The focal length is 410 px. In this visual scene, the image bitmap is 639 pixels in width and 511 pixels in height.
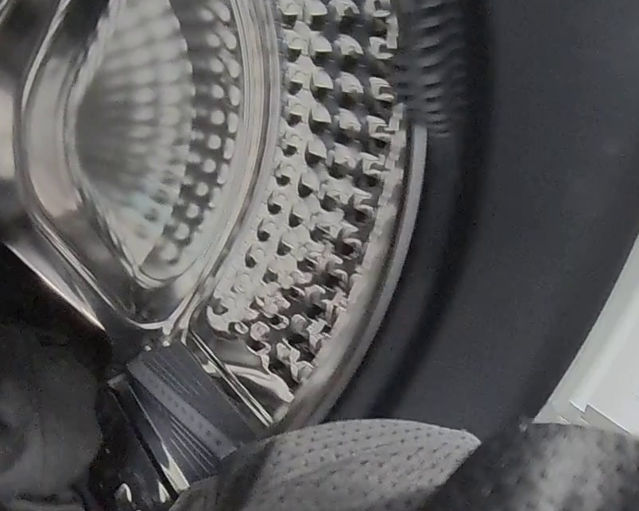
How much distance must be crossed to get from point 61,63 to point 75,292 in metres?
0.171

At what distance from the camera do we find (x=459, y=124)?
0.366ft

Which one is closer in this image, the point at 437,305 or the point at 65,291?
the point at 437,305

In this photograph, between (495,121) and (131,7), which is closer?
(495,121)

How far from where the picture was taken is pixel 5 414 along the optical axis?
0.140 meters

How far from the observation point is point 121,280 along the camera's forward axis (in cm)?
31.6

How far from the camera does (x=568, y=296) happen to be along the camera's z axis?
0.108 meters

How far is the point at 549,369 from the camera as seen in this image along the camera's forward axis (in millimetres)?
116

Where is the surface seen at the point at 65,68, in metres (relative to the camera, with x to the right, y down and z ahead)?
(-0.150, -0.117, 0.208)

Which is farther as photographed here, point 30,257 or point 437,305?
point 30,257

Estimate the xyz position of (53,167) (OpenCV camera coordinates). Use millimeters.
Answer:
(-171, -60, 231)

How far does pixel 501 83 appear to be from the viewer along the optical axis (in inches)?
3.82

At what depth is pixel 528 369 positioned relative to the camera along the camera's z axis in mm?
120

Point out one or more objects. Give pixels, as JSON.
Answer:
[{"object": "perforated drum wall", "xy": [307, 91]}]

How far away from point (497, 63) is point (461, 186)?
0.122 ft

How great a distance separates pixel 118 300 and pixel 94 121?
151mm

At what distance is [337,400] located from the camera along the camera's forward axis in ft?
0.575
